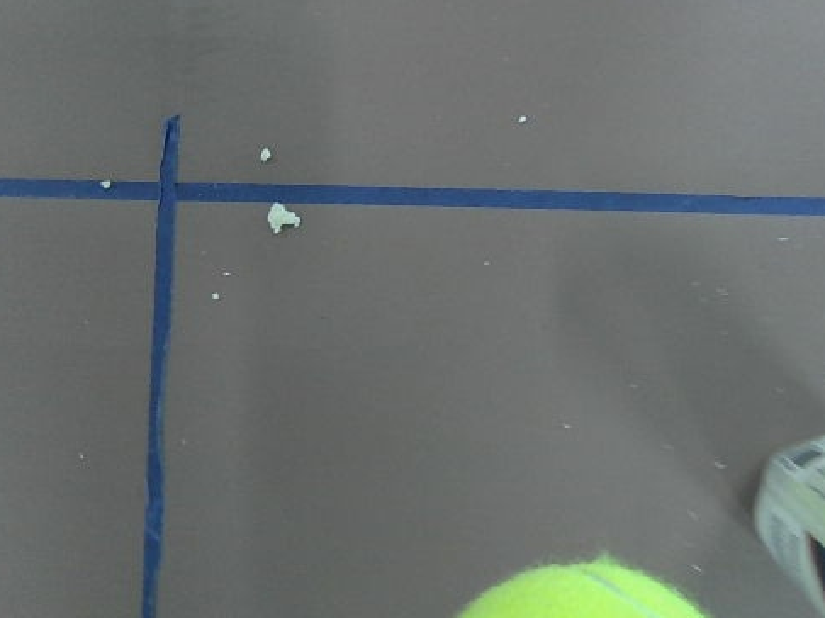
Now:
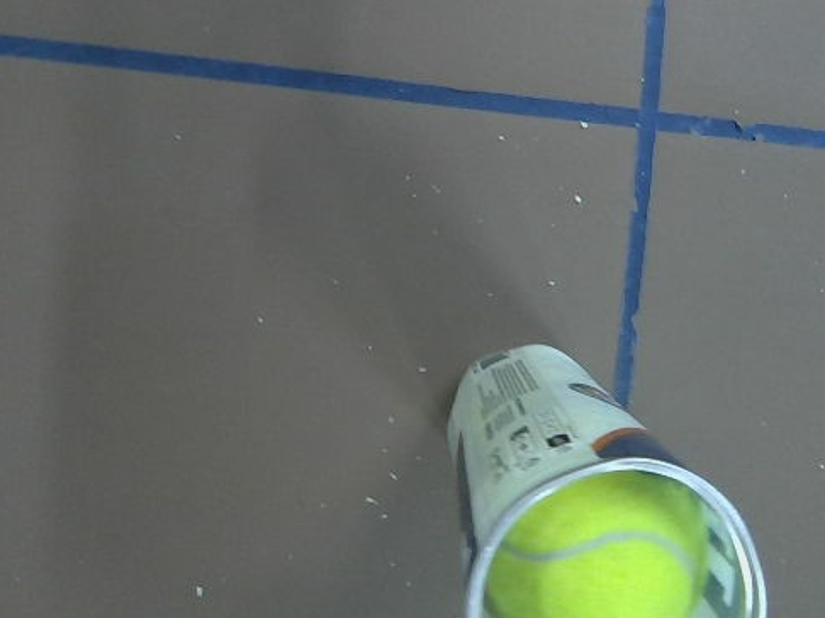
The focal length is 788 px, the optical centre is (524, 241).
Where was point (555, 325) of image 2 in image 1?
out of view
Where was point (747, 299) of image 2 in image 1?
out of view
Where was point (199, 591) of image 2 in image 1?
out of view
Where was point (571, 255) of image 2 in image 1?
out of view
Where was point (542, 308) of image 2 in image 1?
out of view
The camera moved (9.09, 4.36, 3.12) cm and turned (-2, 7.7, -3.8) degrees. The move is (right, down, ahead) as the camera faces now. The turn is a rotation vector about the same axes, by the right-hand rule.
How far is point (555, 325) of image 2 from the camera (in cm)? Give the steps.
Same point in image 1: out of view, so can't triangulate
Estimated depth ≈ 40.7 cm
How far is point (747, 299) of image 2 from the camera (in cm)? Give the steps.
Same point in image 1: out of view, so can't triangulate
Estimated depth ≈ 42.4 cm
